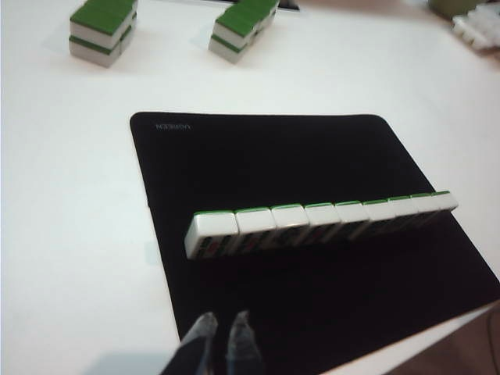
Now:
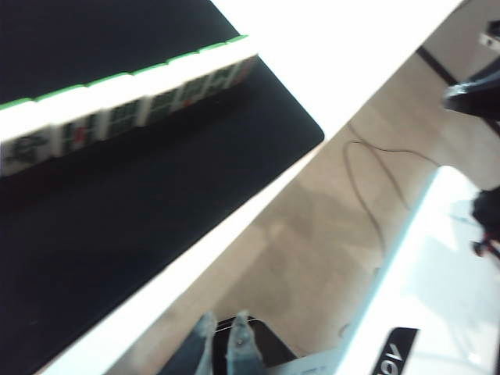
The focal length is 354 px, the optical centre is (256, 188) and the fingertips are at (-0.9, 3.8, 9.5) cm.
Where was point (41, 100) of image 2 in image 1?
[307, 207]
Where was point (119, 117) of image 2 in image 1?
[344, 230]
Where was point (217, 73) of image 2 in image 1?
[420, 215]
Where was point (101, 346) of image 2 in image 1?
out of view
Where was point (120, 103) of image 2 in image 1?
[352, 221]
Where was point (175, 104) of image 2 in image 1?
[380, 230]
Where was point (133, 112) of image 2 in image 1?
[354, 228]
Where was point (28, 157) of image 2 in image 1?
[282, 241]
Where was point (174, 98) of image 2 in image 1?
[383, 226]
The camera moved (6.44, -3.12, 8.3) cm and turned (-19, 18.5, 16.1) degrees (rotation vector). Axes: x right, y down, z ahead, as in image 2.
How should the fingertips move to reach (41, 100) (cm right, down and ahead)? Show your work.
In image 1: (307, 207)
Lens distortion: small
Corrected for the turn = (307, 207) rotated by (19, -18.5, -16.1) degrees = (178, 88)
Disparity in x = 178 - 41 = 137 px
Pixels from centre = 178 - 256 = -78 px
Depth = (focal length * move right - pixels from centre * move ahead) / disparity = (354 * 6.44 - (-78) * 8.3) / 137 = (2279.76 - (-647.4)) / 137 = 2927.16 / 137 = 21.4 cm
Right of the camera = (x - centre x) * depth / focal length = (41 - 256) * 21.4 / 354 = -13.0 cm
Down from the camera = (y - centre y) * depth / focal length = (100 - 188) * 21.4 / 354 = -5.3 cm
From the fingertips = (right, down, depth) - fingertips = (-13.0, -5.3, 21.4) - (-0.9, 3.8, 9.5) = (-12.1, -9.1, 11.9) cm
Between the fingers? no
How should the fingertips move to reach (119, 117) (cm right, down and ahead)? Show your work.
In image 1: (344, 230)
Lens distortion: small
Corrected for the turn = (344, 230) rotated by (19, -18.5, -16.1) degrees = (220, 102)
Disparity in x = 220 - 119 = 101 px
Pixels from centre = 220 - 256 = -36 px
Depth = (focal length * move right - pixels from centre * move ahead) / disparity = (354 * 6.44 - (-36) * 8.3) / 101 = (2279.76 - (-298.8)) / 101 = 2578.56 / 101 = 25.5 cm
Right of the camera = (x - centre x) * depth / focal length = (119 - 256) * 25.5 / 354 = -9.9 cm
Down from the camera = (y - centre y) * depth / focal length = (117 - 188) * 25.5 / 354 = -5.1 cm
From the fingertips = (right, down, depth) - fingertips = (-9.9, -5.1, 25.5) - (-0.9, 3.8, 9.5) = (-9.0, -8.9, 16.0) cm
Between the fingers? no
